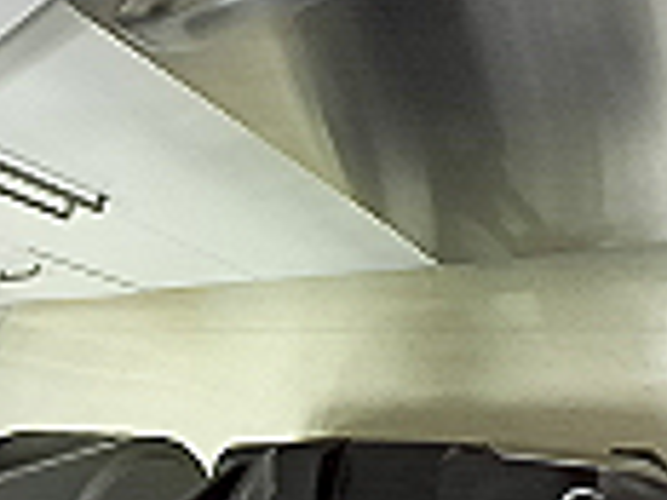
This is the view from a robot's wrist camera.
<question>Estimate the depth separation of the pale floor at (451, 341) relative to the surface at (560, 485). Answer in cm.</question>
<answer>42.7 centimeters.</answer>
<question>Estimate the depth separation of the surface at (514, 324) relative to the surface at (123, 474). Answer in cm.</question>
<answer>60.7 centimeters.</answer>
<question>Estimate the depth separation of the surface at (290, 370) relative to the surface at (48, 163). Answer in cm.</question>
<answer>40.2 centimeters.</answer>
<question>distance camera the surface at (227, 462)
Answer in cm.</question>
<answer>85.6 centimeters.</answer>
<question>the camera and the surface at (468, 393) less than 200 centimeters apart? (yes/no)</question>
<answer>Yes.</answer>
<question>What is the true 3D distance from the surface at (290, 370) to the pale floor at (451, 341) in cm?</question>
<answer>40.9 centimeters.</answer>
